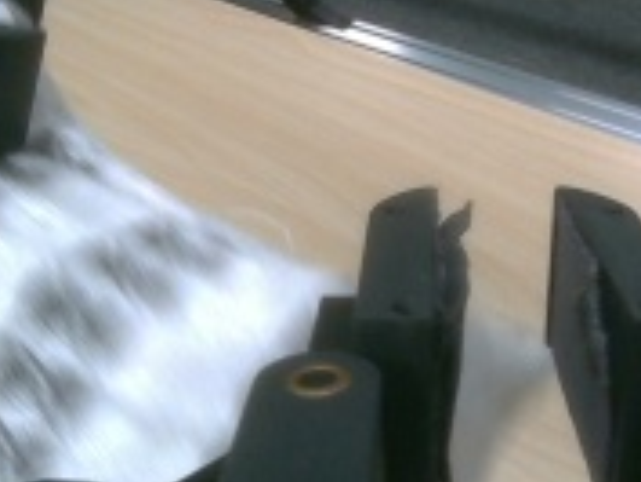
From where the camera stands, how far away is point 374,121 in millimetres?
421

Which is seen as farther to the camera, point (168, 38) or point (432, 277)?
point (168, 38)

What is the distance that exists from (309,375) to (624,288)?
1.24 inches

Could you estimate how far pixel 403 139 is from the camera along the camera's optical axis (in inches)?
16.06

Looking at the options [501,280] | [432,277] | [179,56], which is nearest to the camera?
[432,277]

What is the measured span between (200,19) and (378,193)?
0.197 metres

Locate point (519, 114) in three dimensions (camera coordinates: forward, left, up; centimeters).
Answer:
(40.2, -10.5, 6.7)

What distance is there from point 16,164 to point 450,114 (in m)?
0.300

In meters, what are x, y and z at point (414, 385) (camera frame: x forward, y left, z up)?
(0.079, -0.010, -0.014)

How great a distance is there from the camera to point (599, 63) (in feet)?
4.286

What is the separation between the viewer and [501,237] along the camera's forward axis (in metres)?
0.357

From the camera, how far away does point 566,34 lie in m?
1.364

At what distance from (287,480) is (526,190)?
0.329 meters

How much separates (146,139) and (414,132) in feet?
0.487

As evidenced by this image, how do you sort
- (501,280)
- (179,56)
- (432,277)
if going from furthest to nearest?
1. (179,56)
2. (501,280)
3. (432,277)

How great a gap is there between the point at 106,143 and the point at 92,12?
0.130 m

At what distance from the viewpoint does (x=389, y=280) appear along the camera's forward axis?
0.084 meters

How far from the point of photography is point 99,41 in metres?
0.512

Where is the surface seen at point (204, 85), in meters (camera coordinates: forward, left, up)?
(0.466, 0.065, 0.091)

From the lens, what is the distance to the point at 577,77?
4.247 feet

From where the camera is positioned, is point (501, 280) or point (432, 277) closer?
point (432, 277)

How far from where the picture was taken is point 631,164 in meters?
0.367

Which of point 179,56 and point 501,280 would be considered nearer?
point 501,280
